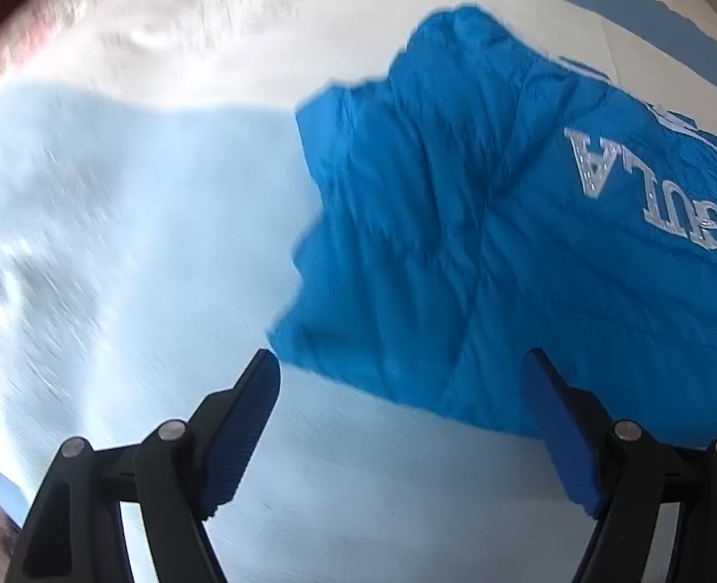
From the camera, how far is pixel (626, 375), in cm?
14.2 centimetres
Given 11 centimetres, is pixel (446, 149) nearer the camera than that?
no
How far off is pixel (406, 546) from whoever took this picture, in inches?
6.4 inches
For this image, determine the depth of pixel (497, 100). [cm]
17.3 centimetres
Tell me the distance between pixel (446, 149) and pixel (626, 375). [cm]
13.7 centimetres
